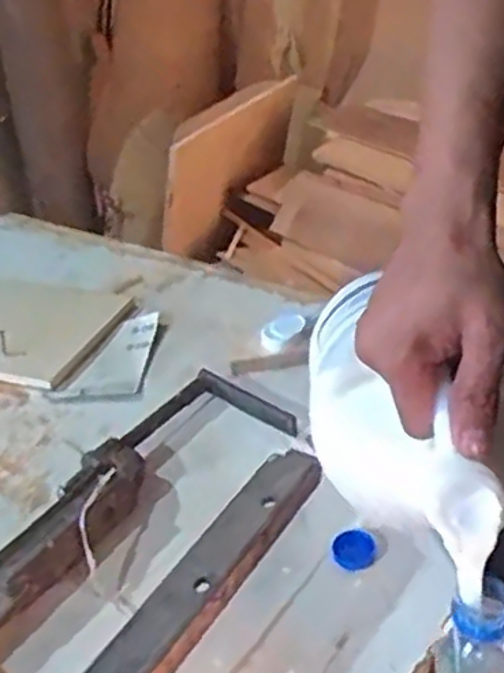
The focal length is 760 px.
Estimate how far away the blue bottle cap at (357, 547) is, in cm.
56.0
